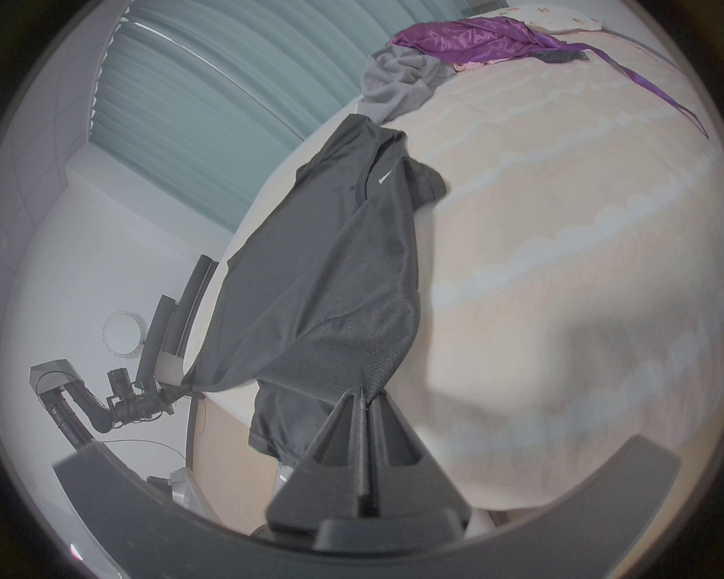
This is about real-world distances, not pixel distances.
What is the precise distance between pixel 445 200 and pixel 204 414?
2.548 m

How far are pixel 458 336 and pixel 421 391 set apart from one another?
0.114ft

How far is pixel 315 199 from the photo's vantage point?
0.293m

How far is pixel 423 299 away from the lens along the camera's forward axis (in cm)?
11.3

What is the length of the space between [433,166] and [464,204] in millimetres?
69

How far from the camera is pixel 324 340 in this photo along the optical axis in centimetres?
14.0

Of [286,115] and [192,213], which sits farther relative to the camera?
[192,213]

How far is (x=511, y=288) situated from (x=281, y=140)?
1898 millimetres

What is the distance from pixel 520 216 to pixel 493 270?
0.132 feet

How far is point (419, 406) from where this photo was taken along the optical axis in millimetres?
90

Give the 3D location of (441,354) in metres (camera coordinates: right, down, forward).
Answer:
(0.042, 0.034, 0.095)

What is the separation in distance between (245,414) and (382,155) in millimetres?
377

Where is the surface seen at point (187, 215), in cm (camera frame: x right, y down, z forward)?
(-213.6, -90.9, 180.7)

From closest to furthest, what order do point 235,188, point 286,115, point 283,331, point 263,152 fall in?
point 283,331 < point 286,115 < point 263,152 < point 235,188

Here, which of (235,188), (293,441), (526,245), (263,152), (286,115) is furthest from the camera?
(235,188)

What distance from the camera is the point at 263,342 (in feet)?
0.707

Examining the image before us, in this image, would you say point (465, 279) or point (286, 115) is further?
point (286, 115)

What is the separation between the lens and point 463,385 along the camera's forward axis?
3.24 inches

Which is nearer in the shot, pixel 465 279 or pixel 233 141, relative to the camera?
pixel 465 279

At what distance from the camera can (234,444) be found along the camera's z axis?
3.174 feet

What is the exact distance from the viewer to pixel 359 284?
0.143 m

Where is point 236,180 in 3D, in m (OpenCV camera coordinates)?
(-1.282, -1.113, 1.638)

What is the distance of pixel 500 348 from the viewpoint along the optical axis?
0.257 ft
